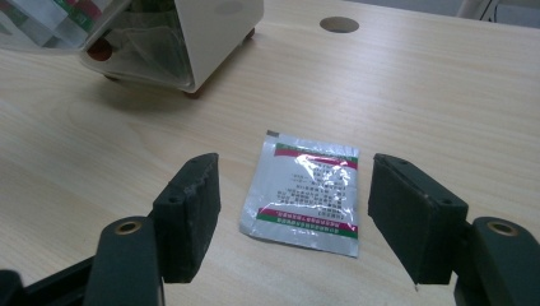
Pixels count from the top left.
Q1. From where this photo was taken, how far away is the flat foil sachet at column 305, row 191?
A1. 17.3 centimeters from the camera.

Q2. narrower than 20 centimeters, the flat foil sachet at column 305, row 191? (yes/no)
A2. Yes.

